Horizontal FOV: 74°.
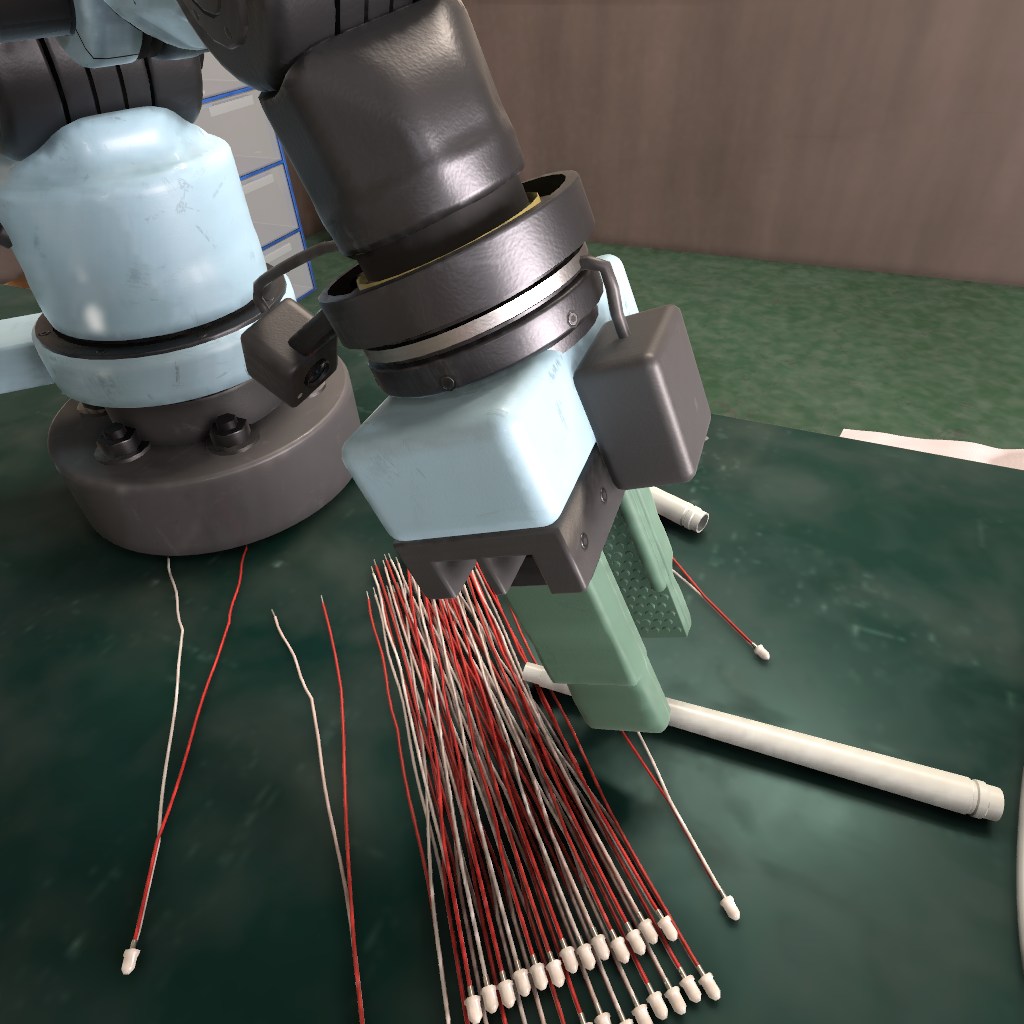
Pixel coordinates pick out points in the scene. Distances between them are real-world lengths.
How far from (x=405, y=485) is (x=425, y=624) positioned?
0.150 m

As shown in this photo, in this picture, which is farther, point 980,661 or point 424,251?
point 980,661

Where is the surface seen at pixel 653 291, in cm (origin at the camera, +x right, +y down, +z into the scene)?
(49.4, -77.0, 235.8)

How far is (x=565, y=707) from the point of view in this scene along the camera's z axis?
265 mm

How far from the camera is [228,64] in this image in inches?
5.58

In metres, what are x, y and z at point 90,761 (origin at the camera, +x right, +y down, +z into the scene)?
(-0.161, 0.095, 0.257)

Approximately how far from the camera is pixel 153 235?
0.899 ft

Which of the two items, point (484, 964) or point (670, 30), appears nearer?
point (484, 964)

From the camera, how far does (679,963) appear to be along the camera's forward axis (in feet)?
0.651

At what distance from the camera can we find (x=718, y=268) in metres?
2.484

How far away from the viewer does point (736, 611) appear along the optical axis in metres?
0.297

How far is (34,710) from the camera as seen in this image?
276 mm

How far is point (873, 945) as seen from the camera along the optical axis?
0.199m

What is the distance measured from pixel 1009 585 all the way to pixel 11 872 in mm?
407

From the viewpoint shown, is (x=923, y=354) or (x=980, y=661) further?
(x=923, y=354)

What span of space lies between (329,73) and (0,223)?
0.230 metres

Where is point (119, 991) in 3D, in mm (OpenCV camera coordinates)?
(-116, 142, 200)

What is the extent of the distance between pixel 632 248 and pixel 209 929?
2.791 metres

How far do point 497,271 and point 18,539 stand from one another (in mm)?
345

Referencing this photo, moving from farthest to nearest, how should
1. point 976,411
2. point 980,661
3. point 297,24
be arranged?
1. point 976,411
2. point 980,661
3. point 297,24

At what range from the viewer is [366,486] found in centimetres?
16.1

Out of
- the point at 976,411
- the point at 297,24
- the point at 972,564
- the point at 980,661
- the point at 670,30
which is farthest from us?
the point at 670,30

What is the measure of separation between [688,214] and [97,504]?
2.617 m
